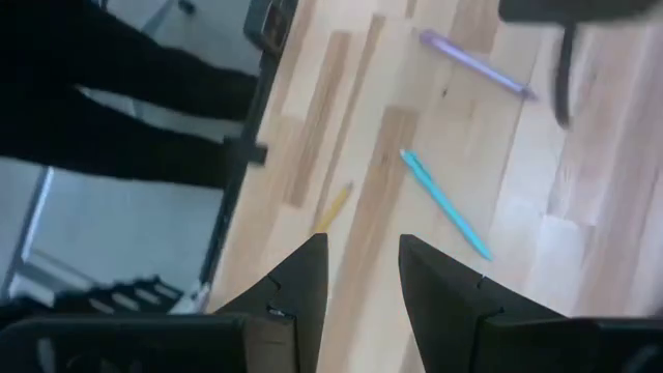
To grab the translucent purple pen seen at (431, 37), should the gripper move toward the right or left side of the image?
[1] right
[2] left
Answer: 1
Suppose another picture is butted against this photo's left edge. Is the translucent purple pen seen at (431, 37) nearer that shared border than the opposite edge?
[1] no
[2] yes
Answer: 1
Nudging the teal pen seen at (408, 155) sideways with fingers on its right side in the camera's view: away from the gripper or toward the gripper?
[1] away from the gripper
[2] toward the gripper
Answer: 2
